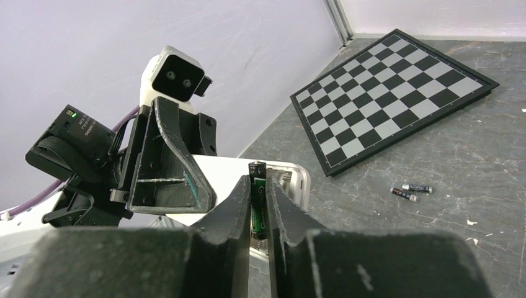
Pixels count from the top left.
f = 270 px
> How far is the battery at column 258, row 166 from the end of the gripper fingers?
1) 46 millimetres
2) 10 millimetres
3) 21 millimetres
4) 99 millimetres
2) 10 millimetres
